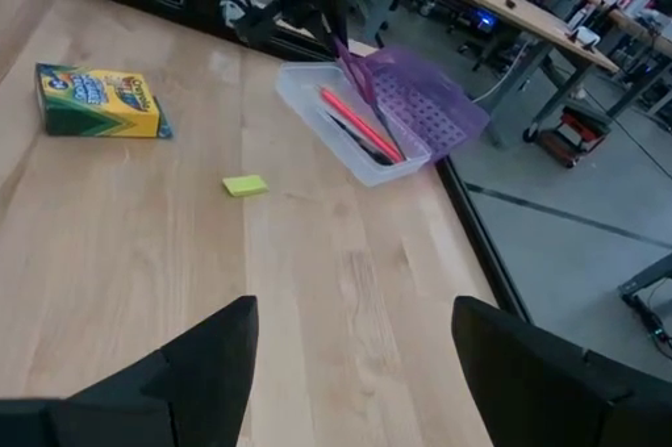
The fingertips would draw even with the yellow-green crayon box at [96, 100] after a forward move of 0.316 m.
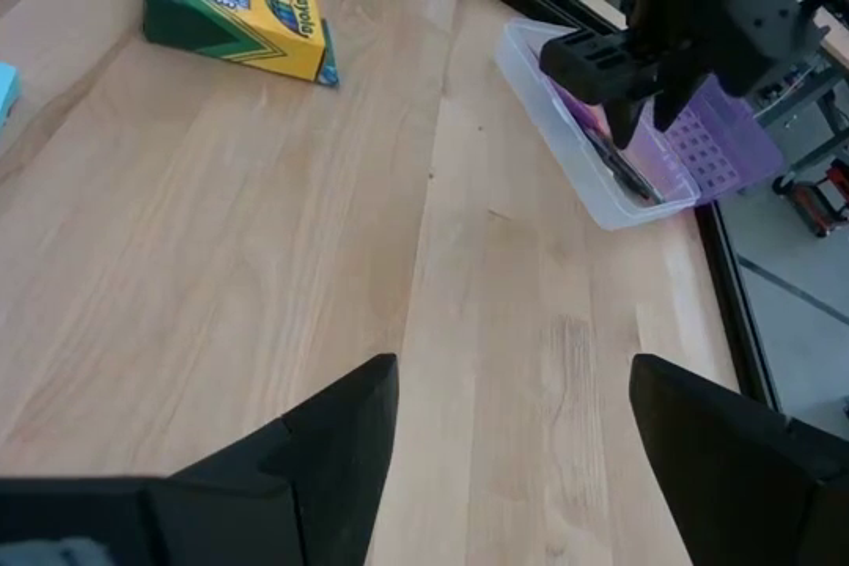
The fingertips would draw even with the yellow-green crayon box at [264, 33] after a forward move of 0.239 m.
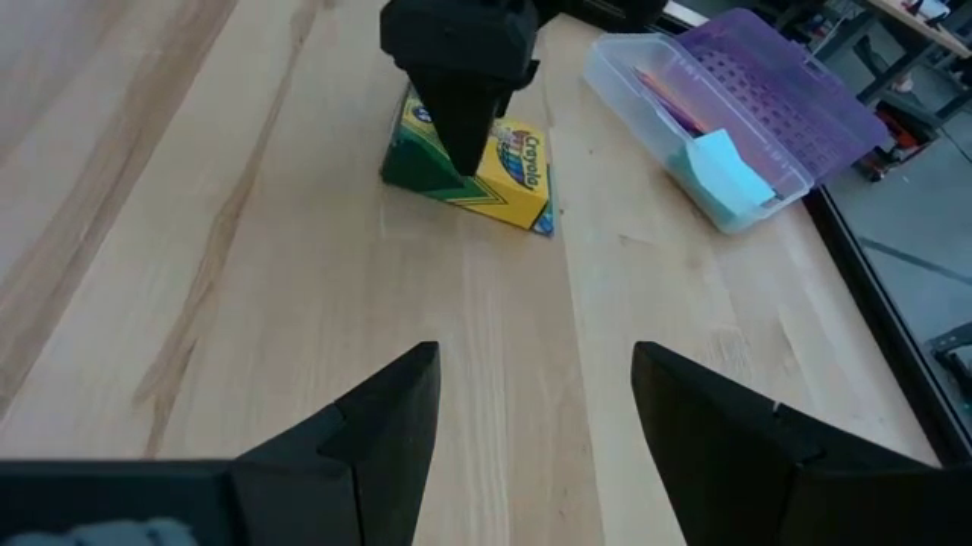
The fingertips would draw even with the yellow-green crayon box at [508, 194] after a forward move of 0.195 m.
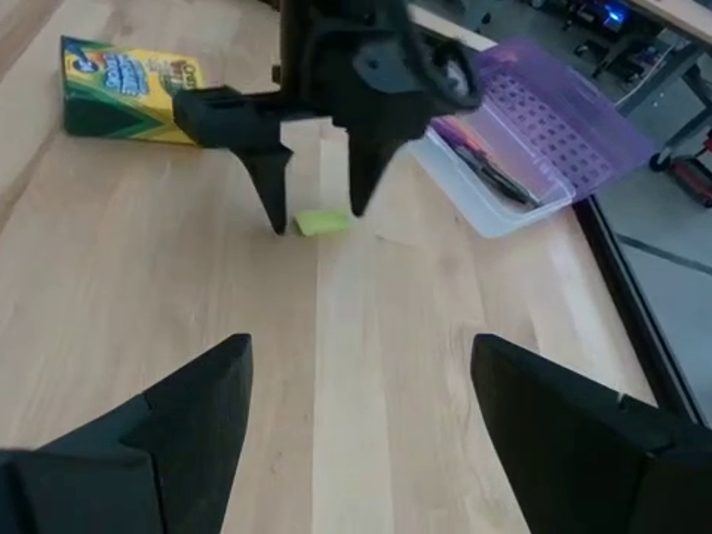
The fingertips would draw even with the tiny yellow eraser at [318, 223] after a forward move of 0.253 m.
